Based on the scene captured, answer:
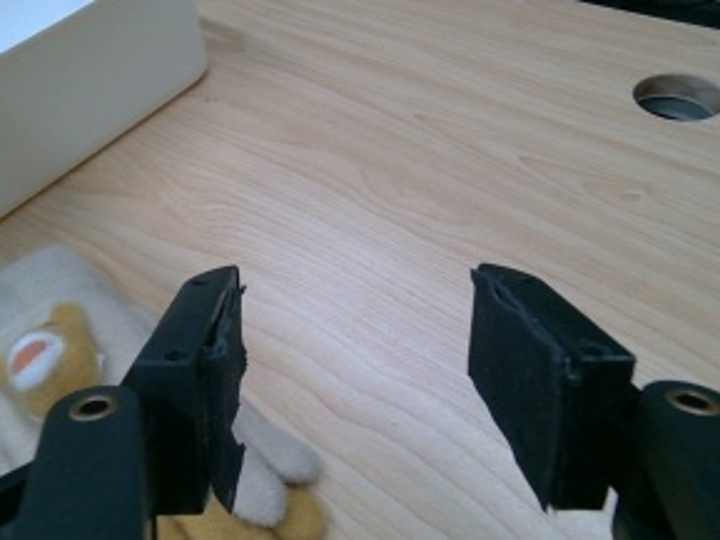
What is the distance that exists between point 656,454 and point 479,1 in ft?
1.51

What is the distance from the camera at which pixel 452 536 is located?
0.20 m

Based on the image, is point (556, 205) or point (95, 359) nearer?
point (95, 359)

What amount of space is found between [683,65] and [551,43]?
0.09m

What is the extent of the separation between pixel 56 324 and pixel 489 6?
1.330 feet

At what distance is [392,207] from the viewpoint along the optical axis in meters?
0.31

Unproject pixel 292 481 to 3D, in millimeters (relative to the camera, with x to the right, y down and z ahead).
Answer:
(-27, 83, 211)

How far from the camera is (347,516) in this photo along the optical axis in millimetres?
208

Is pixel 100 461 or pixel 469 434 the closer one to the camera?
pixel 100 461

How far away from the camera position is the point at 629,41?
0.40 meters

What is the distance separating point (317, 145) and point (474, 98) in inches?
4.36

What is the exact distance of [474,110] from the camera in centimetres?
36.0

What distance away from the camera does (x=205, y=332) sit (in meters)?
0.08

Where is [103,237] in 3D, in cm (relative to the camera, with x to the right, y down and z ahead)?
(-15.5, -2.0, 31.4)

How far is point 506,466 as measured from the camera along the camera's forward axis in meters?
0.22

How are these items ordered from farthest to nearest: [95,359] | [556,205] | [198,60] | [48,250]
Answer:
[198,60], [556,205], [48,250], [95,359]

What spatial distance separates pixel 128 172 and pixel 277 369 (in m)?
0.19

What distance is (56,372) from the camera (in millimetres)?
190

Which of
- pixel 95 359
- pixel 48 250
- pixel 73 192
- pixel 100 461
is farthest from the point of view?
pixel 73 192

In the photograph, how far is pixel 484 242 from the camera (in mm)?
289

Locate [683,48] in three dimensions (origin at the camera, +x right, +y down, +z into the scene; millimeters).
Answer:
(217, -150, 384)

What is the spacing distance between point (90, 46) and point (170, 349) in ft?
1.05

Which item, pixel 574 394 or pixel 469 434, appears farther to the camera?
pixel 469 434
